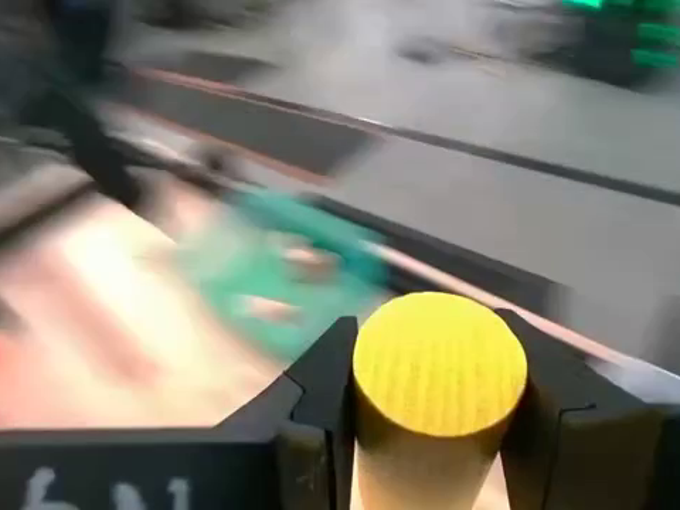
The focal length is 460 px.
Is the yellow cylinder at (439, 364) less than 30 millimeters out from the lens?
no

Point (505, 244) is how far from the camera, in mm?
1647 millimeters

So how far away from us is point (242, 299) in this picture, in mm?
485 millimeters

